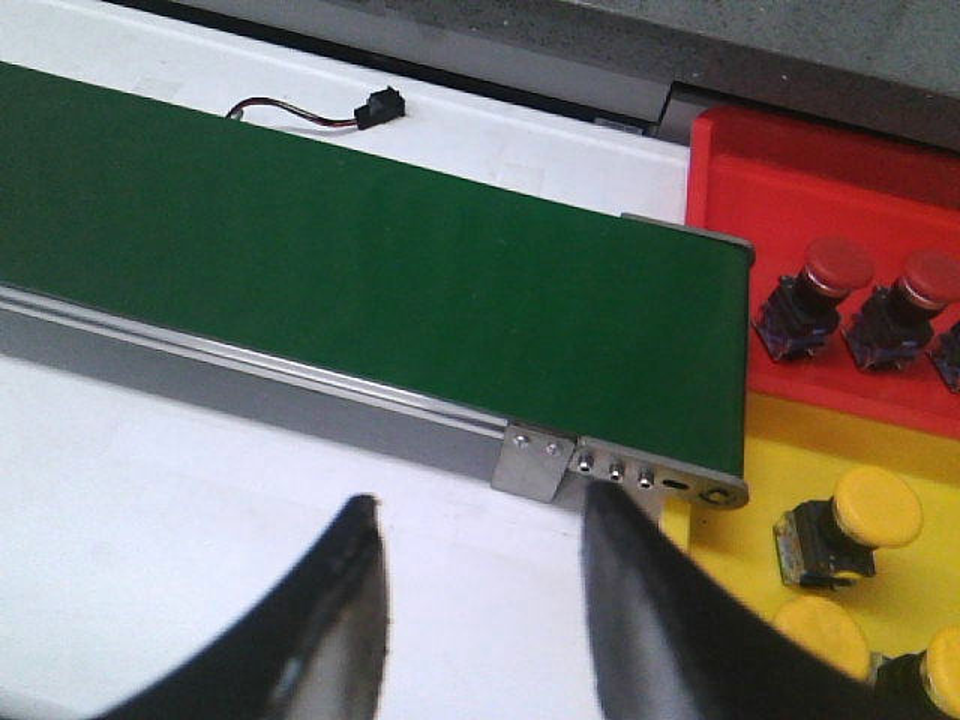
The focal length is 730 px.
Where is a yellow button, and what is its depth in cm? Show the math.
Position in the image: (878, 509)
Opposite edges: (836, 507), (920, 507)
Size in the image = 920 - 836 = 84 px
Real size ~ 3.6 cm
Distance from the camera = focal length * real size / size in the image = 730 * 3.6 / 84 = 31.3 cm
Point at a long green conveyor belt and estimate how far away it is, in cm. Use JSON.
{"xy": [578, 323], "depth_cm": 38.0}
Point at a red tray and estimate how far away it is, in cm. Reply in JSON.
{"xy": [782, 183], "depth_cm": 55.7}
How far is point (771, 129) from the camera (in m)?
0.542
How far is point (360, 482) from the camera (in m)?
0.395
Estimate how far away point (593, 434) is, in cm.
34.3
